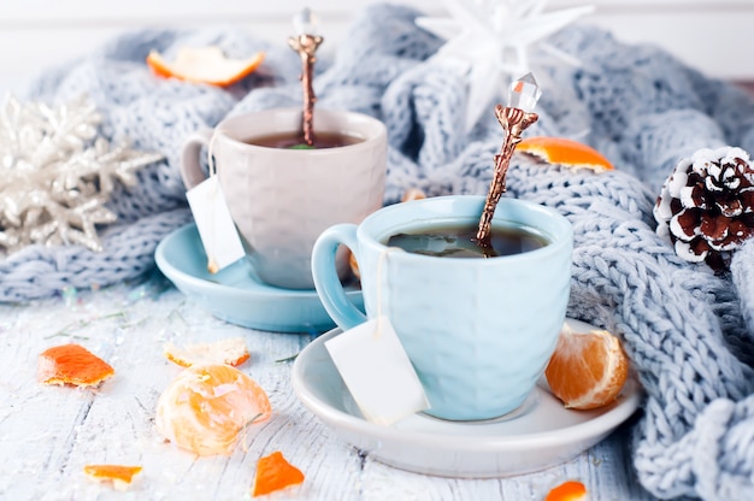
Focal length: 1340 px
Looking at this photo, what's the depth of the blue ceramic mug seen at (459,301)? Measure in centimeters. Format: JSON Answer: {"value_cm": 54.2}
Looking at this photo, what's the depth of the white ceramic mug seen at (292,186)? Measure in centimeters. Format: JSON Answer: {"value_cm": 66.3}
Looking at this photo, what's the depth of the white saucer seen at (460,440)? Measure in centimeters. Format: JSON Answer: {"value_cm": 53.2}
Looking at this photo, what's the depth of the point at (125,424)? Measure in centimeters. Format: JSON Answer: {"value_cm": 59.1}
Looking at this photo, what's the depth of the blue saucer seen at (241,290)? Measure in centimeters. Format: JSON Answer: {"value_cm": 65.7}
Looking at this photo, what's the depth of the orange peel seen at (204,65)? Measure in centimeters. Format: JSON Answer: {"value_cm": 87.6}
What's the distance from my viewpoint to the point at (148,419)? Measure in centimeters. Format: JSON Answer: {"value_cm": 59.5}
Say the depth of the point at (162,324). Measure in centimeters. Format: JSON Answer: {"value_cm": 68.7}
